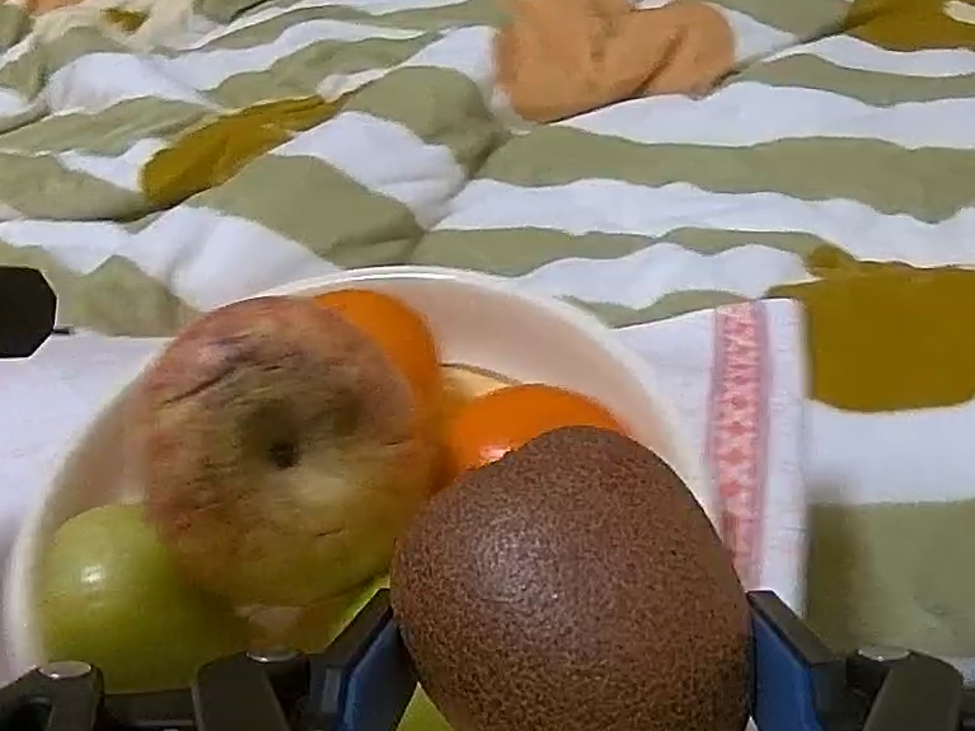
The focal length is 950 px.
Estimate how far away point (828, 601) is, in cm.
41.6
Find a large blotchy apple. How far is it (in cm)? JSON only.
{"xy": [282, 448], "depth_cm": 20.1}
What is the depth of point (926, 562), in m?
0.41
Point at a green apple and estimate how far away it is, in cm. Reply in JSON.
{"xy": [106, 581], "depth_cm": 21.5}
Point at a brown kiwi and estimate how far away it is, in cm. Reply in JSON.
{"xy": [571, 614], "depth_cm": 11.5}
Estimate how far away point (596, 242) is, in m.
0.66
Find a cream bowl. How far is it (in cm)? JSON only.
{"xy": [614, 364], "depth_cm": 28.3}
